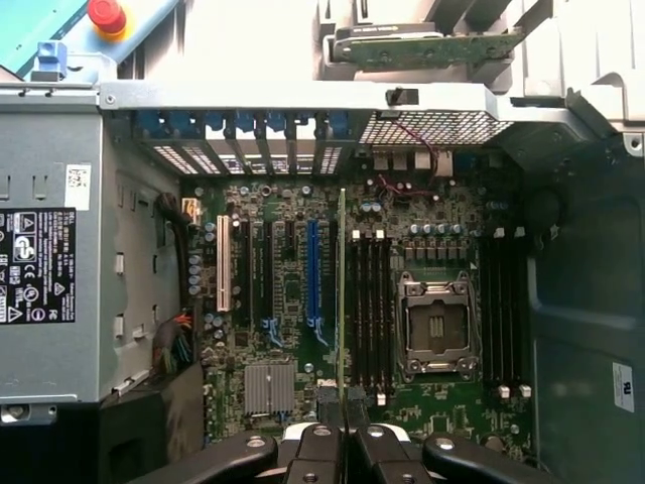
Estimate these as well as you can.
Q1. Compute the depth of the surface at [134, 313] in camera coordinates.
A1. The range from the camera to the surface at [134, 313] is 26.8 cm.

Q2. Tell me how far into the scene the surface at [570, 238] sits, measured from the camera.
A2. The depth of the surface at [570, 238] is 32.6 cm.

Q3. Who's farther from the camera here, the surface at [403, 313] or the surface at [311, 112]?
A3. Between the surface at [311, 112] and the surface at [403, 313], the one that lies farther from the camera is the surface at [403, 313].

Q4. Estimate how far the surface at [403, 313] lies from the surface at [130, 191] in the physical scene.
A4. The real-world distance between the surface at [130, 191] and the surface at [403, 313] is approximately 25.3 cm.

